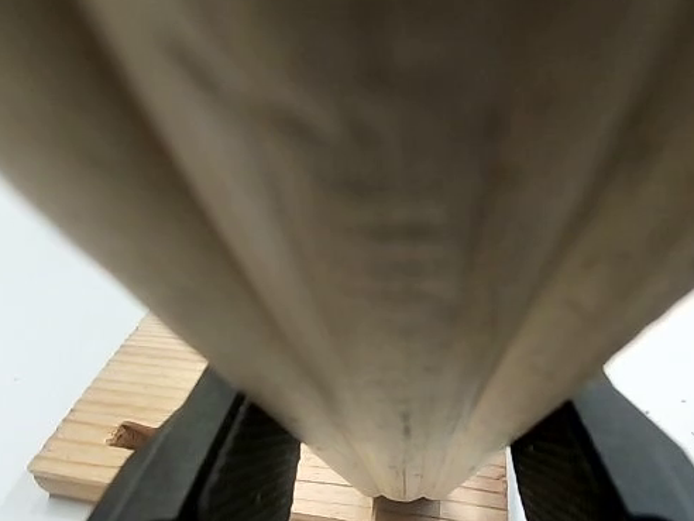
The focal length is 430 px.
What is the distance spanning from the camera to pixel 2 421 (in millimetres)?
267

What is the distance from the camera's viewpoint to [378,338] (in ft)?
0.164

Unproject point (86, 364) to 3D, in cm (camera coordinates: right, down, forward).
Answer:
(-17.0, 7.0, 29.6)

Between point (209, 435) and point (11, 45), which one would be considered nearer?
point (11, 45)

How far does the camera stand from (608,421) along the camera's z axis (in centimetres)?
5.6

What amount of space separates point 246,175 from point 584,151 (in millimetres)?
27

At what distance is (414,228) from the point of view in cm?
3.8

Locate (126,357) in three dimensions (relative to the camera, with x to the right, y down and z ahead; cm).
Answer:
(-13.2, 6.0, 26.9)

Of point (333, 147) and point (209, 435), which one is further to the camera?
point (209, 435)

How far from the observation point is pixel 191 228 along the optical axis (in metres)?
0.043

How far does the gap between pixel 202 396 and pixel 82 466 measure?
20.0cm

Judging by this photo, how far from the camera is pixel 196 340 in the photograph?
57mm

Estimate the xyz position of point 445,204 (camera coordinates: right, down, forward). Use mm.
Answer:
(8, -5, 36)

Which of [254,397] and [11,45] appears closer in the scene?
[11,45]

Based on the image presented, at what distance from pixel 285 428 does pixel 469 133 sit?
0.062 m

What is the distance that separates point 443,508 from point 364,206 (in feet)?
0.633

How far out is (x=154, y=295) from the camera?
1.94 inches

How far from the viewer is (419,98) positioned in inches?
1.28

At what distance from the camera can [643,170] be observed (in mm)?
33

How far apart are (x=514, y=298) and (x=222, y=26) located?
0.034 meters

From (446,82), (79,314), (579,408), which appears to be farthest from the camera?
(79,314)

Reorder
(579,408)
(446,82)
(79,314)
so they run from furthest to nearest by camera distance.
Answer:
(79,314) → (579,408) → (446,82)
